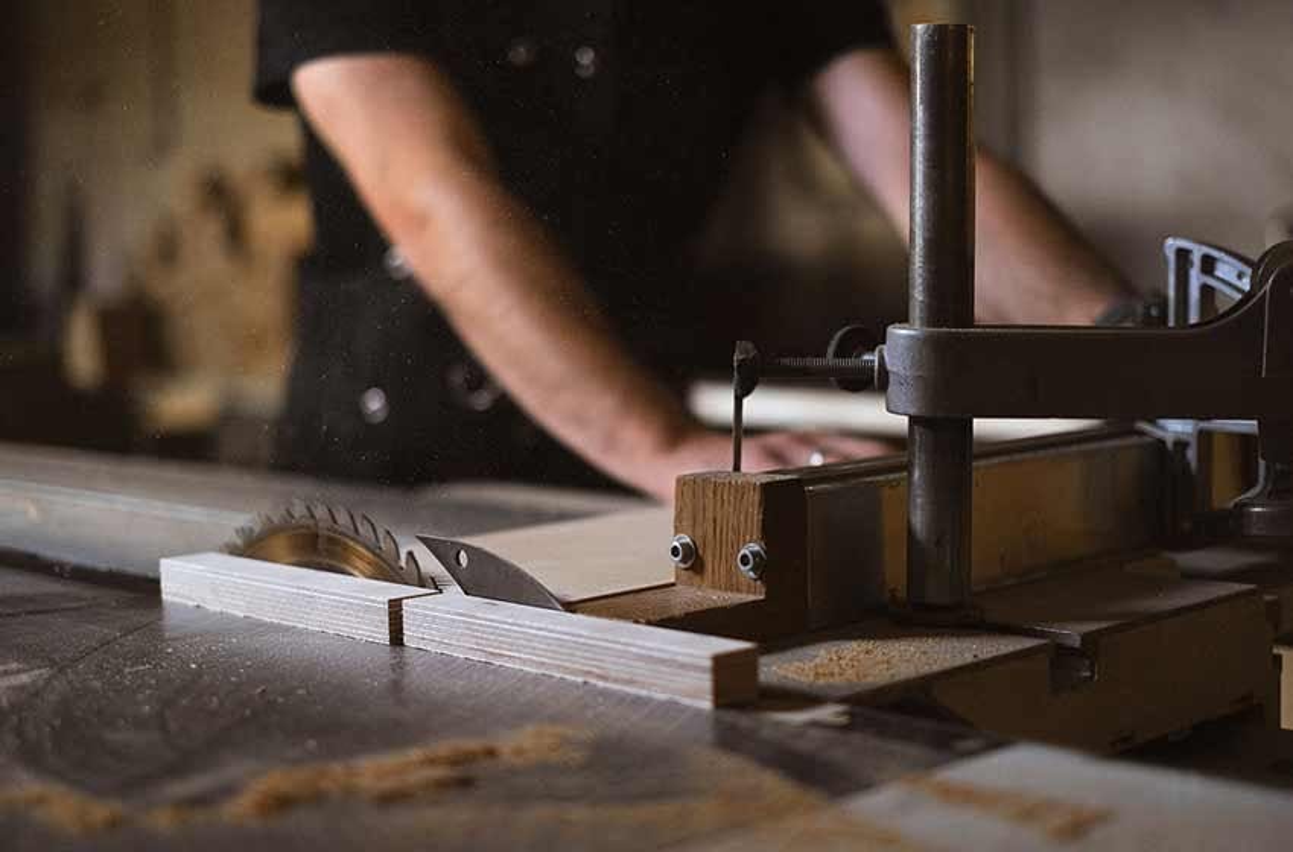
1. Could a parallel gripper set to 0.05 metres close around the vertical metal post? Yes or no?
yes
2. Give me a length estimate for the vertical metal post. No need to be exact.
0.3 metres
